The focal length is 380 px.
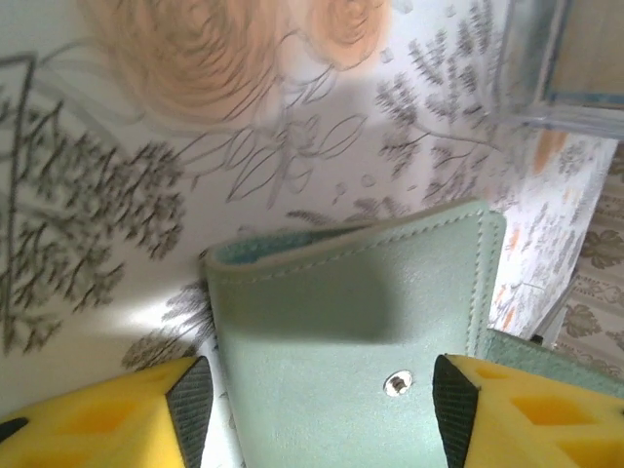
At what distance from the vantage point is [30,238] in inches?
2.40

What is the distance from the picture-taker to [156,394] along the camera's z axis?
70 mm

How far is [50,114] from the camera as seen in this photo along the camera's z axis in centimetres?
5.8

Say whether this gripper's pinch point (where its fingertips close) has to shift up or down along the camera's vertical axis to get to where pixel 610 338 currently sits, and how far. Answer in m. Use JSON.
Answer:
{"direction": "down", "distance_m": 0.140}

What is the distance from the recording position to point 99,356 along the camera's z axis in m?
0.076

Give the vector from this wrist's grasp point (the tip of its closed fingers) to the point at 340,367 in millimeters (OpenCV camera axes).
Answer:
(5, -1, 3)

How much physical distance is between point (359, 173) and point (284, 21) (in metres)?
0.049

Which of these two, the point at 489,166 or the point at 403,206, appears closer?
the point at 403,206

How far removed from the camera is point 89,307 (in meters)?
0.071

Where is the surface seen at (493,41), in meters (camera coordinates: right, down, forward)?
(0.074, -0.080, 0.156)

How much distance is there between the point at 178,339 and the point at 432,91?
4.51 inches

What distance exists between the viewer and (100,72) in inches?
2.40

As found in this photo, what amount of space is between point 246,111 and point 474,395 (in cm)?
7.3

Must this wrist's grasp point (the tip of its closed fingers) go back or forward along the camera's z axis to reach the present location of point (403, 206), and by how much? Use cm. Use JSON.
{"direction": "forward", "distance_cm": 5.0}

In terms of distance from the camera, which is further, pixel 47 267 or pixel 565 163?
pixel 565 163

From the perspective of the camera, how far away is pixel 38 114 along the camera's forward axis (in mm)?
57

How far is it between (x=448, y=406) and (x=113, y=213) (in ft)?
0.262

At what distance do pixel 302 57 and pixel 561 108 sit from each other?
0.137 m

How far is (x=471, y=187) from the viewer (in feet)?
0.611

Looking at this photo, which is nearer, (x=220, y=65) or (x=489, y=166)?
(x=220, y=65)

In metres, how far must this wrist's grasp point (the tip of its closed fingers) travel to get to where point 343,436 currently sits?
0.029

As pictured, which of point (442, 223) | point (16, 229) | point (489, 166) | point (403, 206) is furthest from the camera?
point (489, 166)

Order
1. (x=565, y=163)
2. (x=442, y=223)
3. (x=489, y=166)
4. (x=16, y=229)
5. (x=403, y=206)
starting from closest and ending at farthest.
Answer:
1. (x=16, y=229)
2. (x=442, y=223)
3. (x=403, y=206)
4. (x=489, y=166)
5. (x=565, y=163)

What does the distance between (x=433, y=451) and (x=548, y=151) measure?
229 mm

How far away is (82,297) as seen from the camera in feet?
0.229

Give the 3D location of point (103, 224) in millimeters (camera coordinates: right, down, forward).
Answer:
(-38, -2, 68)

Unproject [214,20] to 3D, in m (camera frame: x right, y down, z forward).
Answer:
(-0.019, -0.041, 0.071)
